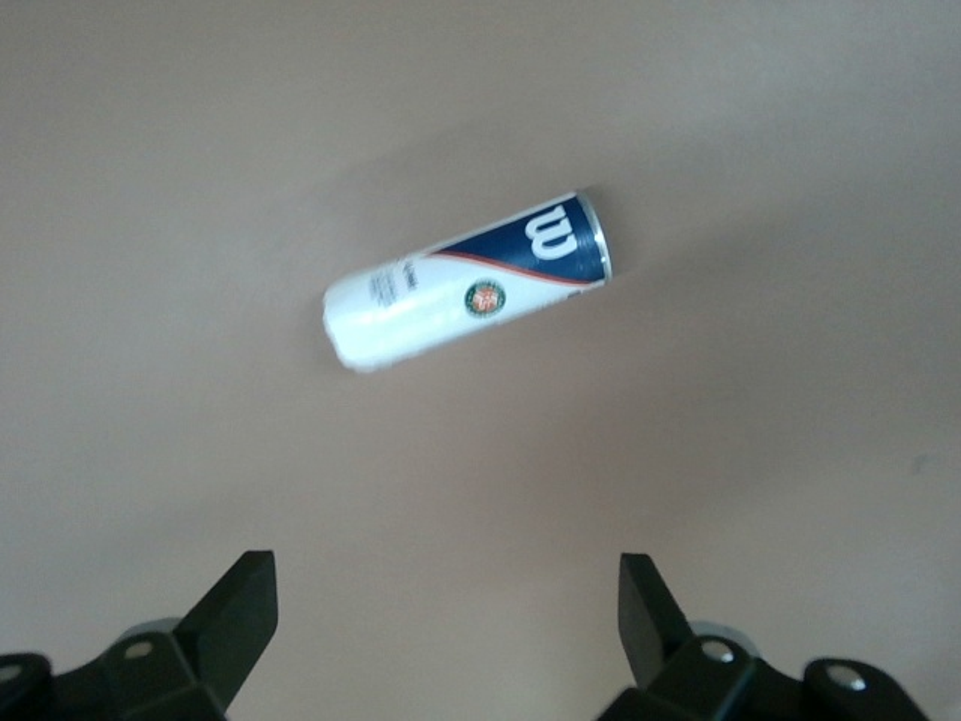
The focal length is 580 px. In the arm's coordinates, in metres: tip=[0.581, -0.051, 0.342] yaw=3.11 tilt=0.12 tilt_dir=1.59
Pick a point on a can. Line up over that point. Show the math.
Can: pixel (406, 307)
Where the gripper would land: (470, 355)
Gap right in the image ≈ -0.044 m
Gap up in the image ≈ 0.051 m
Image right, in the arm's axes = (cos(yaw), sin(yaw)) = (cos(3.11), sin(3.11)) = (-1.000, 0.032)
Image up, in the arm's axes = (-sin(yaw), cos(yaw)) = (-0.032, -1.000)
Move = gap right × image right + gap up × image up = -0.044 × (-1.000, 0.032) + 0.051 × (-0.032, -1.000) = (0.042, -0.052) m
Goal = tip + move = (0.581, -0.051) + (0.042, -0.052) = (0.623, -0.103) m
Distance to move = √(0.042² + (-0.052)²) = 0.067 m
Lined up to begin with (within 0.02 m)? 0.067 ≥ 0.02, so no
